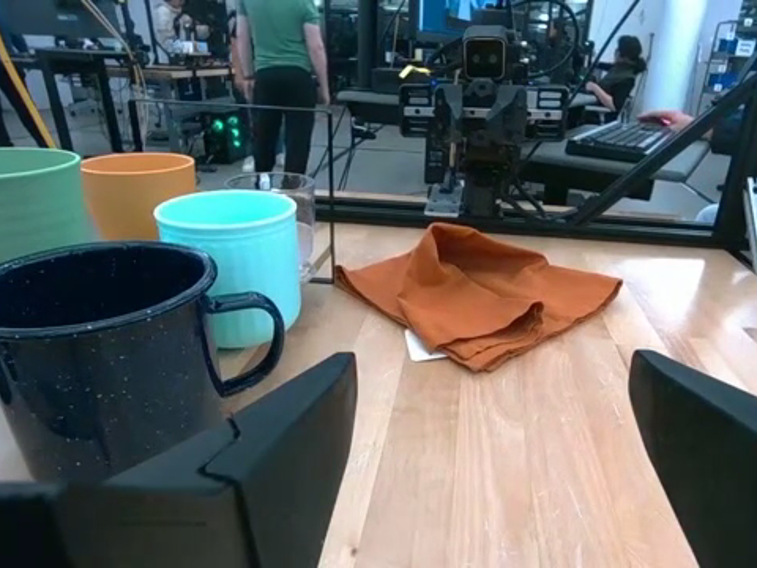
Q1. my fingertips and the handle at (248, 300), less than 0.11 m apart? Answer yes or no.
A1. No.

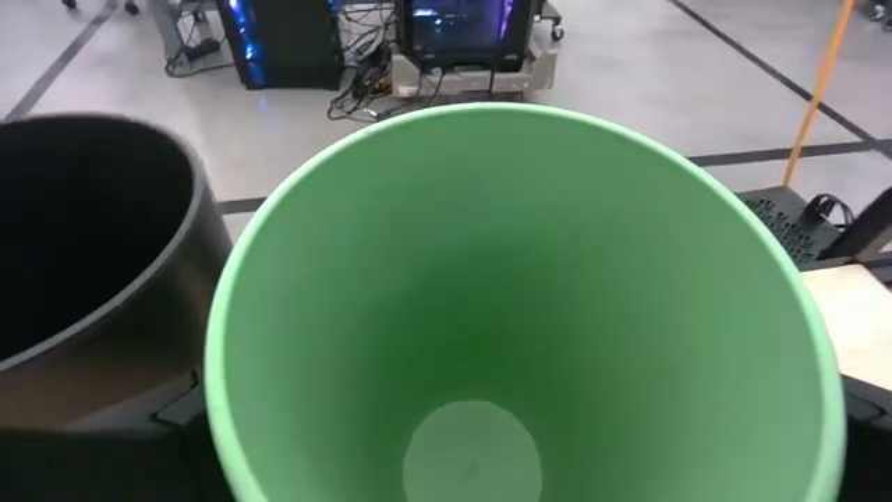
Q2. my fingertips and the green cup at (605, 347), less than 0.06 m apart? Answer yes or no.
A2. Yes.

